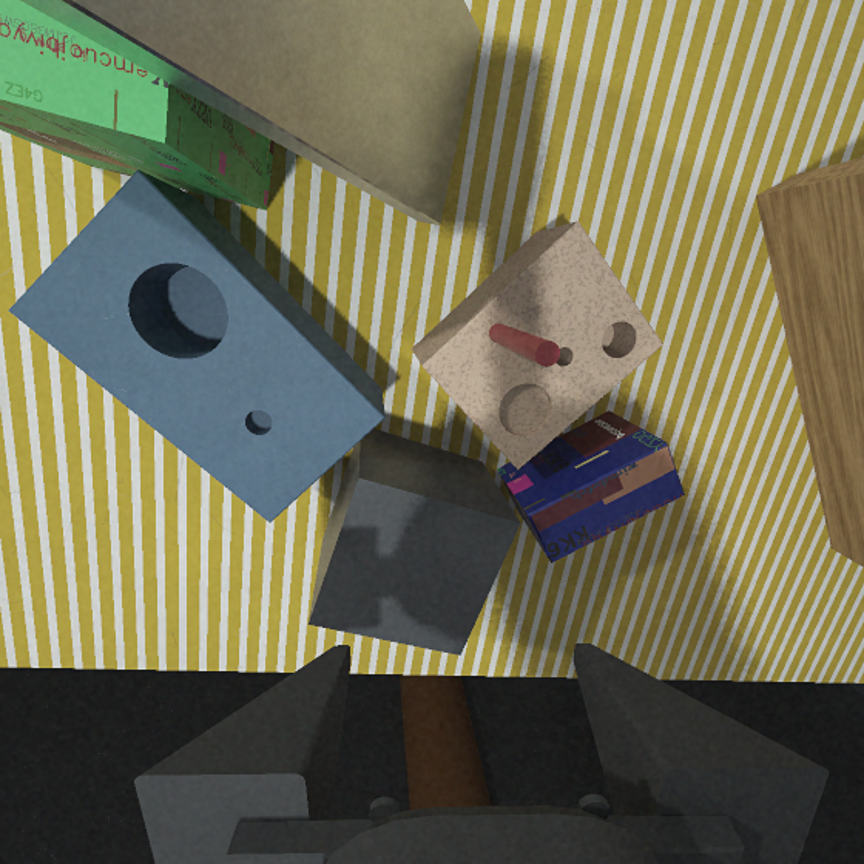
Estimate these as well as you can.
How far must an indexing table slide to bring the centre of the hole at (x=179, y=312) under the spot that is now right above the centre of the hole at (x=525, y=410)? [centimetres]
roughly 11.2 centimetres
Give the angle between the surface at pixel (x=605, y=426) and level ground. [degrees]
roughly 90°
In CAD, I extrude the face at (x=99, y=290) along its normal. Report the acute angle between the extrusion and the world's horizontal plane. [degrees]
roughly 90°
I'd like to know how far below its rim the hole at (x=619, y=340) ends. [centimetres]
roughly 1.6 centimetres
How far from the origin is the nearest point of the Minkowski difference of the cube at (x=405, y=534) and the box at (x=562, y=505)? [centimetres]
roughly 0.7 centimetres
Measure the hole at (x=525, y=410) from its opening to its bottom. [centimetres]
roughly 0.3 centimetres
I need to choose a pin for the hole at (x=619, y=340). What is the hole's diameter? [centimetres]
roughly 1.2 centimetres
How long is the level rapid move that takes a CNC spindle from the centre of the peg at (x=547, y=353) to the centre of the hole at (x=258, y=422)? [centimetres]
roughly 8.2 centimetres
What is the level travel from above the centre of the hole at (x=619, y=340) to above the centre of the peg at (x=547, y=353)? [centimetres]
roughly 4.2 centimetres
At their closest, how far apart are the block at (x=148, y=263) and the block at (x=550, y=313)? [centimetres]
roughly 2.0 centimetres
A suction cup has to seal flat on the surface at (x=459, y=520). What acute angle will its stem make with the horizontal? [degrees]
roughly 90°
